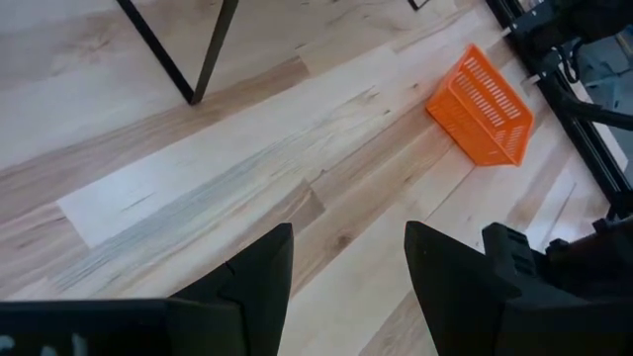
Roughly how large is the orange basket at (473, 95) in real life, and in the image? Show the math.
True size ≈ 16.0 cm
Edges: (448, 74), (523, 156)
Size in the image = √((523 - 448)² + (156 - 74)²) = 111 px
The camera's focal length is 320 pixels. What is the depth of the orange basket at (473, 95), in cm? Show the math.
Distance = focal length × true size / size in the image = 320 × 16.0 / 111 = 46.1 cm
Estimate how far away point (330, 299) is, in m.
0.31
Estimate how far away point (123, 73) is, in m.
0.27
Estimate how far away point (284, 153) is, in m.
0.33
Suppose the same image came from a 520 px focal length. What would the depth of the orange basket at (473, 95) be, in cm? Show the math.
Distance = focal length × true size / size in the image = 520 × 16.0 / 111 = 75.0 cm
